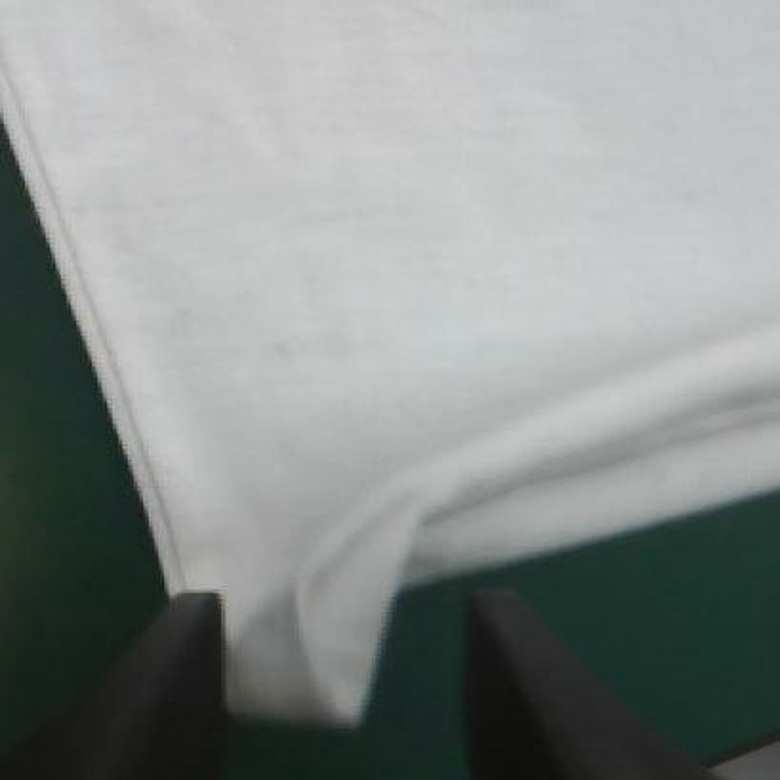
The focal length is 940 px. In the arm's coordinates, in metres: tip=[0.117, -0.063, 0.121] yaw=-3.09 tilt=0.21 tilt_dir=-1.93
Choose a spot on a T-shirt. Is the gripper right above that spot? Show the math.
T-shirt: at (466, 250)
Going straight down, the gripper lands at: (331, 558)
Error right in the picture ≈ 0.026 m
Error up in the picture ≈ 0.051 m
Picture right, in the arm's axes = (cos(yaw), sin(yaw)) = (cos(-3.09), sin(-3.09)) = (-0.999, -0.052)
Picture up, in the arm's axes = (-sin(yaw), cos(yaw)) = (0.052, -0.999)
Move = error right * picture right + error up * picture up = 0.026 * (-0.999, -0.052) + 0.051 * (0.052, -0.999) = (-0.023, -0.052) m
Target = tip + move = (0.117, -0.063) + (-0.023, -0.052) = (0.094, -0.115) m
Length of the move = sqrt((-0.023)^2 + (-0.052)^2) = 0.057 m
Lined up (within 0.02 m)? 0.057 >= 0.02, so no
